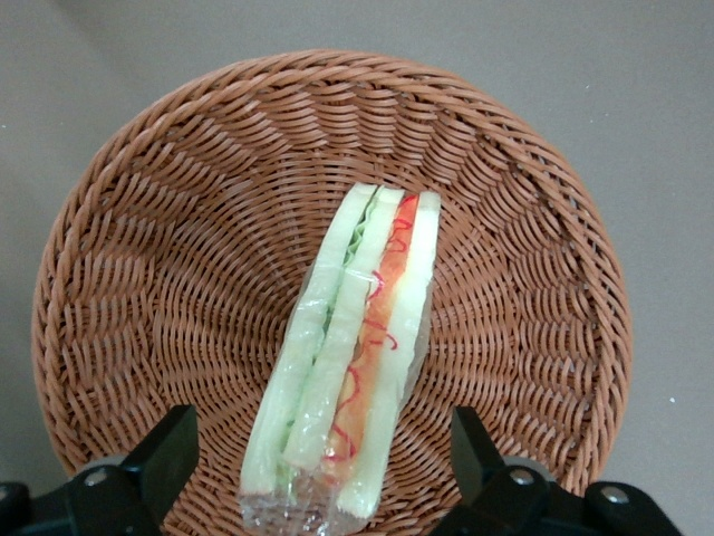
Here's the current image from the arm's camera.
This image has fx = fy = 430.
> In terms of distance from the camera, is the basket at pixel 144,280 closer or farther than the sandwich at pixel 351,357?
farther
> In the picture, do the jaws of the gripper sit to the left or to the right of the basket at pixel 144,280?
right
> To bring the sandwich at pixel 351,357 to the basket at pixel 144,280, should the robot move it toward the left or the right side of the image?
left
